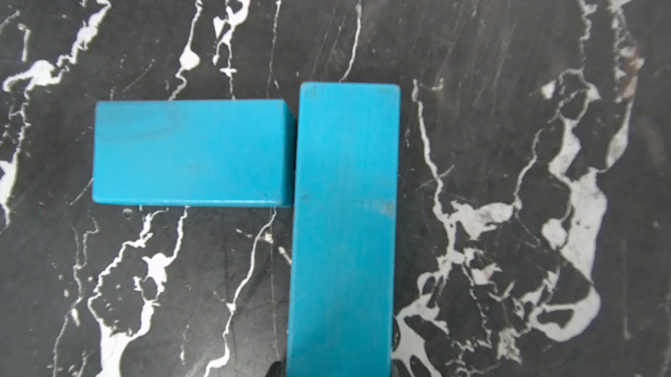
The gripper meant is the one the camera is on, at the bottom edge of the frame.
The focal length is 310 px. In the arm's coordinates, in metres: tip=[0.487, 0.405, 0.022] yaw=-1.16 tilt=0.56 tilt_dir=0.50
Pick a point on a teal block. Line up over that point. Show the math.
Teal block: at (339, 354)
Where the gripper would land: (341, 375)
Offset right in the picture ≈ 0.000 m
Offset up in the picture ≈ 0.012 m
Picture right, in the arm's axes = (cos(yaw), sin(yaw)) = (cos(-1.16), sin(-1.16)) = (0.399, -0.917)
Picture up, in the arm's axes = (-sin(yaw), cos(yaw)) = (0.917, 0.399)
Move = offset right × picture right + offset up × picture up = 0.000 × (0.399, -0.917) + 0.012 × (0.917, 0.399) = (0.011, 0.005) m
Target = tip + move = (0.487, 0.405) + (0.011, 0.005) = (0.498, 0.410) m
Distance to move = √(0.011² + 0.005²) = 0.012 m
Lined up to begin with (within 0.02 m)? 0.012 < 0.02, so yes
